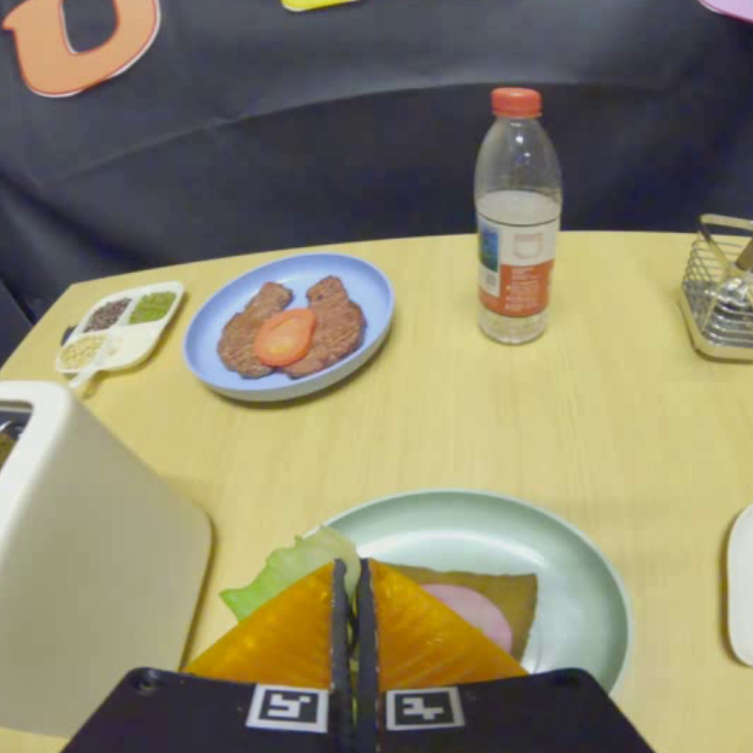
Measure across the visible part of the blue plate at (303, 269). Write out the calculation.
Physical span ≈ 20.3 cm
Edges: (186, 359), (392, 297)
Apparent span = sqrt((392 - 186)^2 + (359 - 297)^2) = 215 px
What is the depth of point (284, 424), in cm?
35.0
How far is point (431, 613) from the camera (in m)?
0.10
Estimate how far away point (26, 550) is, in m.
0.12
